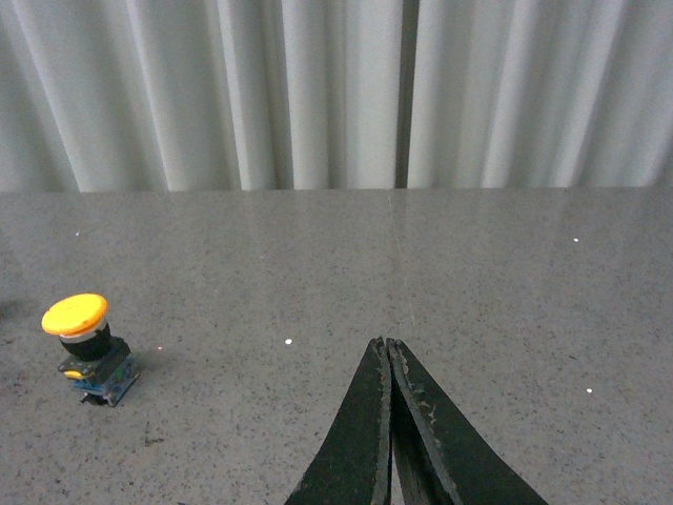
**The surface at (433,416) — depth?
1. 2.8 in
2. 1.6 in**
1.

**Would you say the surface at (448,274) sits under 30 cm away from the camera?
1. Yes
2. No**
2.

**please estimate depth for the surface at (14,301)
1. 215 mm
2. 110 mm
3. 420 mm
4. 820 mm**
3.

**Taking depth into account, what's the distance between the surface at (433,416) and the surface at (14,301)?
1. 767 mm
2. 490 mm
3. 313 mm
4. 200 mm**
2.

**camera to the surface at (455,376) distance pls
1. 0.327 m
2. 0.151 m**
1.

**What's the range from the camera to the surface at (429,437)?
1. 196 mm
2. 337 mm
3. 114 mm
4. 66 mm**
4.

